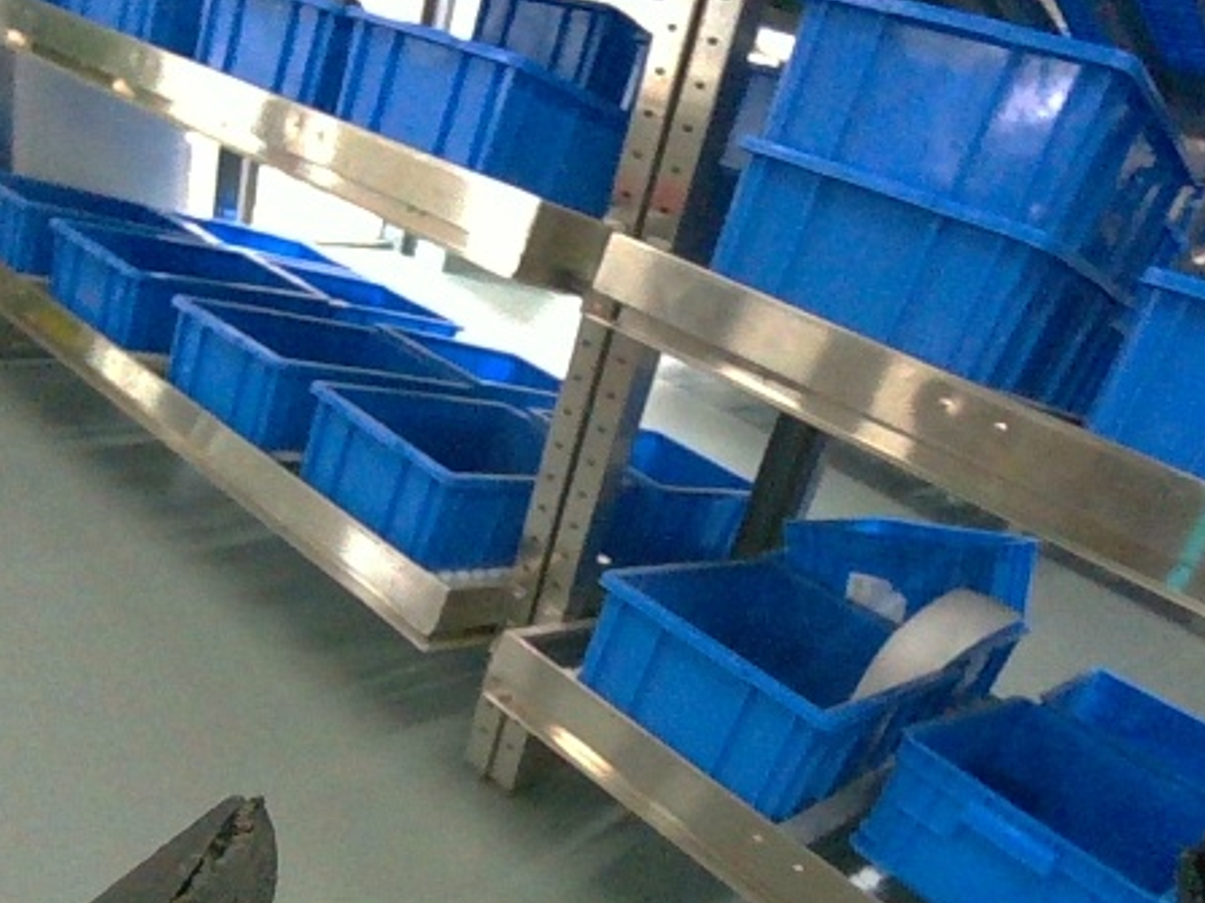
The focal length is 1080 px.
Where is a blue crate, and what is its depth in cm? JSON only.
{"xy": [459, 101], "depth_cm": 140.4}
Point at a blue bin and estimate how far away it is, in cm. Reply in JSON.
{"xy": [586, 41], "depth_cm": 190.6}
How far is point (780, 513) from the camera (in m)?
2.070
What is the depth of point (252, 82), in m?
1.722
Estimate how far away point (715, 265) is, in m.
1.213
